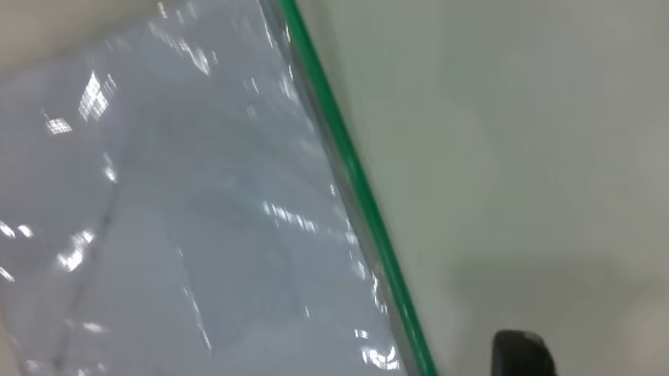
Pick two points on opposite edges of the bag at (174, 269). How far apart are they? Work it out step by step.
Real size ≈ 23.6 cm
Edges: (9, 331), (373, 196)
Size in the image = √((373 - 9)² + (331 - 196)²) = 388 px
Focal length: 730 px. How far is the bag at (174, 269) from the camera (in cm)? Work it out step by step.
Depth = focal length × real size / size in the image = 730 × 23.6 / 388 = 44.4 cm
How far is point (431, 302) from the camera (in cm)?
43.6
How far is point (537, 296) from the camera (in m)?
0.43
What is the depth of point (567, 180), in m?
0.44
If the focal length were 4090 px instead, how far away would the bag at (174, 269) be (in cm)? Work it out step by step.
Depth = focal length × real size / size in the image = 4090 × 23.6 / 388 = 248.8 cm
